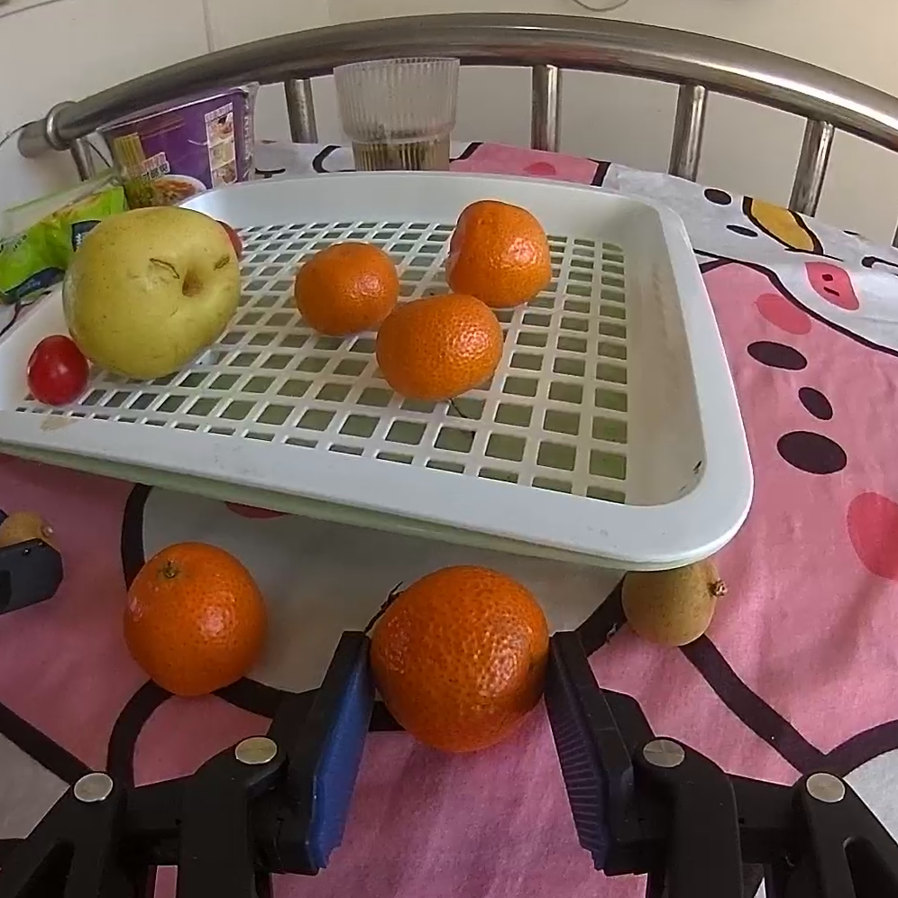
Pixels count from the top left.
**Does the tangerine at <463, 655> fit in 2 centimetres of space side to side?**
No.

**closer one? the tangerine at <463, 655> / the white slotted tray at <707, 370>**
The tangerine is nearer.

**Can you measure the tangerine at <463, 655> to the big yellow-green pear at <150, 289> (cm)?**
It's about 15.8 centimetres.

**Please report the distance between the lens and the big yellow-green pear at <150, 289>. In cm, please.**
Estimated at 15.9 centimetres.

